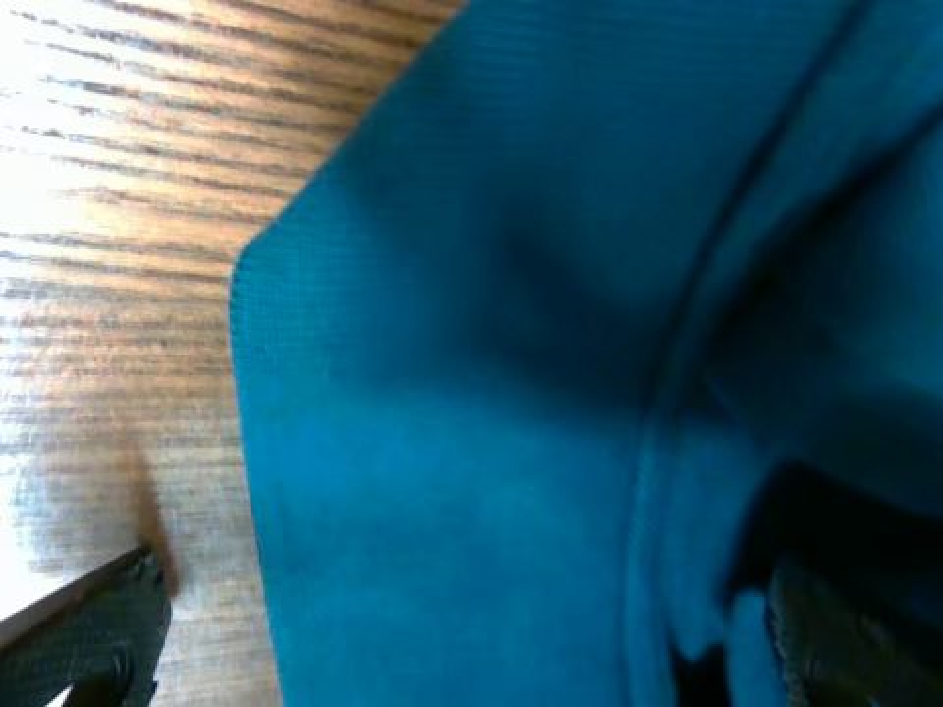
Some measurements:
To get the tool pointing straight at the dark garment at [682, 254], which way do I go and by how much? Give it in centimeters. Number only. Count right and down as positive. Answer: [3.3, -4.3]
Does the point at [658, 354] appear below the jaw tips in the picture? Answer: no
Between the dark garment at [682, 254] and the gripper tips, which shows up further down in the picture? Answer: the gripper tips
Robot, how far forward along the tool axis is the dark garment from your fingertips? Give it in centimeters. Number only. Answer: 2.3
